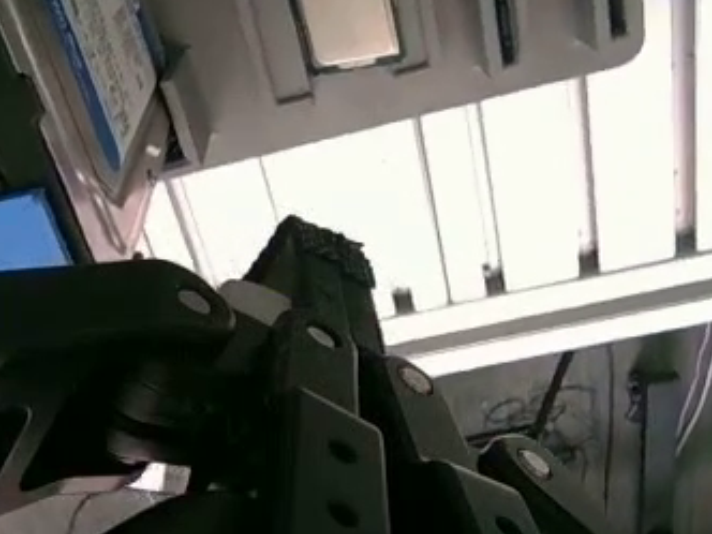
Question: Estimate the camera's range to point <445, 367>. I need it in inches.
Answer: It's roughly 15.5 inches from the lens.

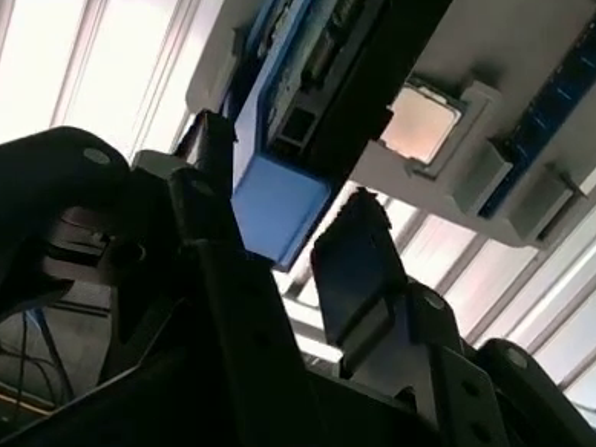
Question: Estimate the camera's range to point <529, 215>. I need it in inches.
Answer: It's roughly 12.8 inches from the lens.

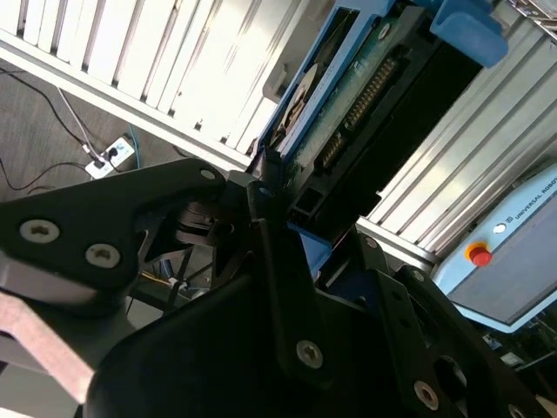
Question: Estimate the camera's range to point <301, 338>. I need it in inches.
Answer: It's roughly 2.6 inches from the lens.

